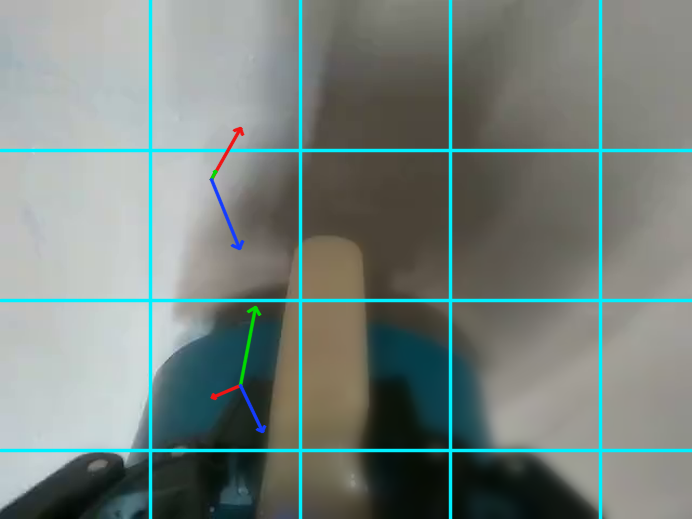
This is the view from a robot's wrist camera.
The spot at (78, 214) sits 20.9 centimeters from the camera.
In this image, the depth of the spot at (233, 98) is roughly 16.9 centimeters.
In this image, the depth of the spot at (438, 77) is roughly 16.2 centimeters.
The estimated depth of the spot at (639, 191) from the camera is 19.8 centimeters.
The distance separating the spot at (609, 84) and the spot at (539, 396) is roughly 24.4 centimeters.
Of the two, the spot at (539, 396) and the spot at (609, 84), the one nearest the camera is the spot at (609, 84).
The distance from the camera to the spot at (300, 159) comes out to 18.7 centimeters.
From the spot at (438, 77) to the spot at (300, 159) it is 6.7 centimeters.
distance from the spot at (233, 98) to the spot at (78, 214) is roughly 10.6 centimeters
